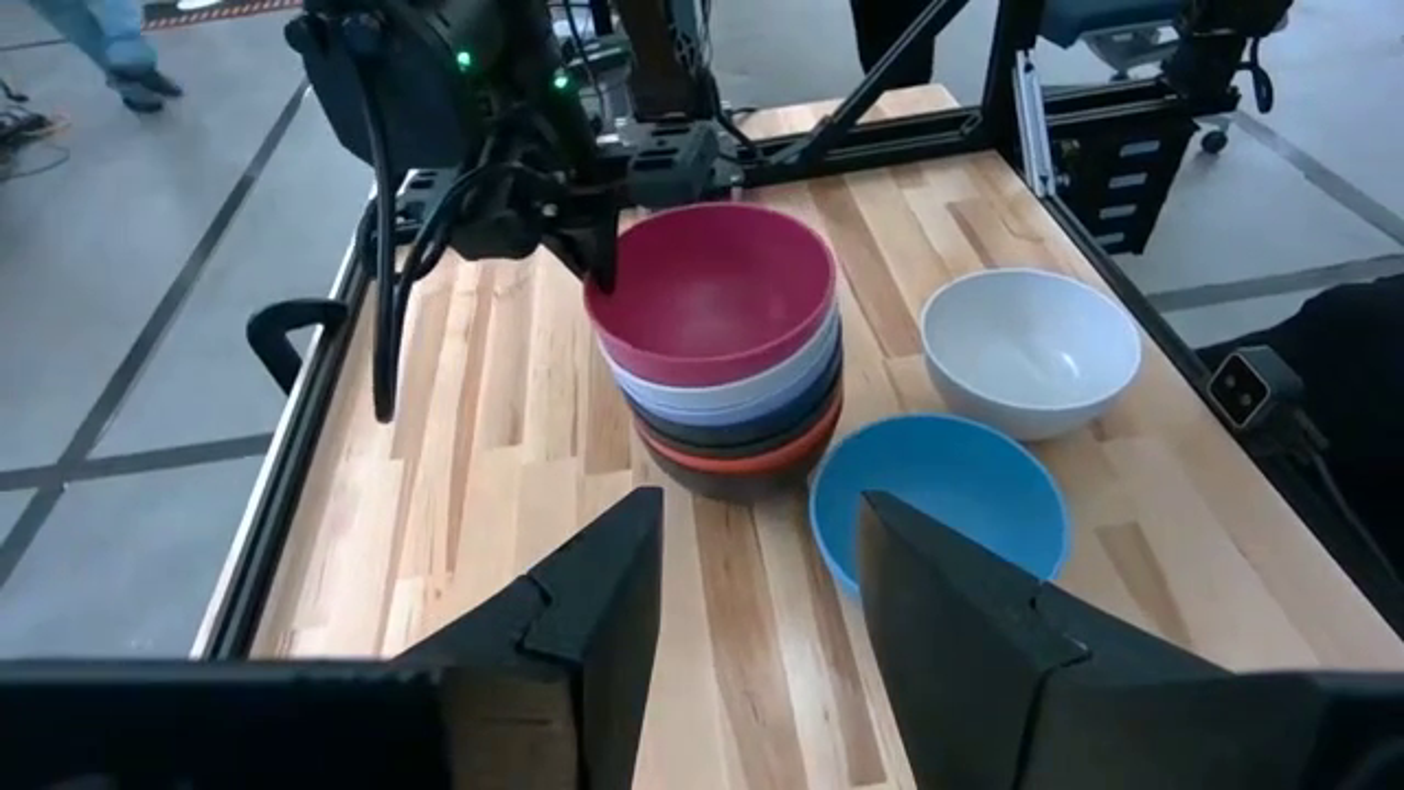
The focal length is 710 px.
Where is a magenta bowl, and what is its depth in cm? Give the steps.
Pixel: (714, 308)
Opposite edges: (586, 295), (832, 295)
Apparent span = 832 − 586 = 246 px
True span ≈ 15.2 cm
Depth = focal length × true span ÷ apparent span = 710 × 15.2 ÷ 246 = 43.9 cm
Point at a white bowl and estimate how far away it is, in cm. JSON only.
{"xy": [1032, 341], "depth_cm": 57.4}
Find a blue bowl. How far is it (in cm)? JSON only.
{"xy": [933, 459], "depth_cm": 49.0}
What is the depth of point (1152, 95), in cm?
84.8
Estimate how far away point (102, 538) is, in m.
1.708
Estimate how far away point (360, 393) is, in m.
0.667
